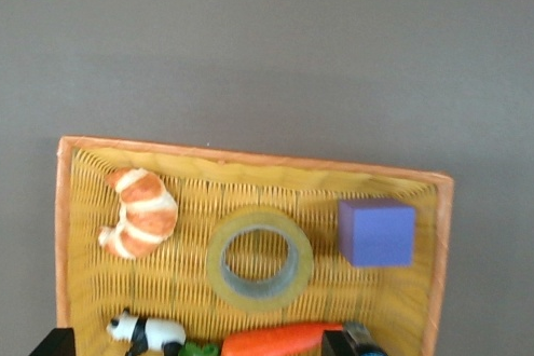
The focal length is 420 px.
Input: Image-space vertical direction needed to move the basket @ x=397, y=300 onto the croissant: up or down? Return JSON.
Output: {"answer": "up"}
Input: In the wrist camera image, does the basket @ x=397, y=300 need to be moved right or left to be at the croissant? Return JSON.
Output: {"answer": "left"}
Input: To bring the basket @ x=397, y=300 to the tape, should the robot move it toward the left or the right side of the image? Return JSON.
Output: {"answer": "left"}
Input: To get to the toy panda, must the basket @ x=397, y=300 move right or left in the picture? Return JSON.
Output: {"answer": "left"}
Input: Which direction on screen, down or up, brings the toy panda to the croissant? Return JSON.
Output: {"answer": "up"}
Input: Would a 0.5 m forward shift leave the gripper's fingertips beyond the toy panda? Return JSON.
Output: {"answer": true}
